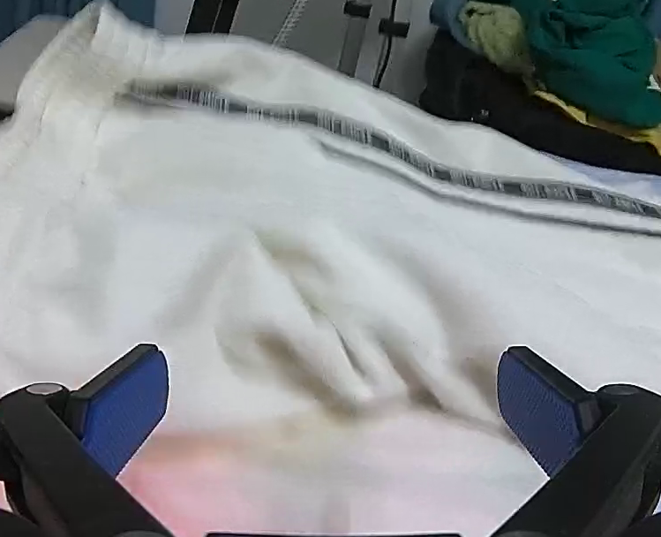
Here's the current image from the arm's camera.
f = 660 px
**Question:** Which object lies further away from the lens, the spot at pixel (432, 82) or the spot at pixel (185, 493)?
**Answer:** The spot at pixel (432, 82).

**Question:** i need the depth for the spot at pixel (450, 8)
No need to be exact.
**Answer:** Approximately 5 ft.

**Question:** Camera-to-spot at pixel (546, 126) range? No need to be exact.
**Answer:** Its depth is about 4 ft.

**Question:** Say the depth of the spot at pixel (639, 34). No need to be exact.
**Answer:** I'd estimate 4 ft.

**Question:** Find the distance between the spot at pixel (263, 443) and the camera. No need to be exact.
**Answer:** I'd say 1 ft.

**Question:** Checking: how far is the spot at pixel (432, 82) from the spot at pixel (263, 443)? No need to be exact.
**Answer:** About 4 ft.

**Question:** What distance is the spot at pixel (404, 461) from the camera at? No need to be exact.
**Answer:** Looks like 1 ft.

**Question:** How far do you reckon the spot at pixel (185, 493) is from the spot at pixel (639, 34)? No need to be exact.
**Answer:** Estimated: 5 ft.

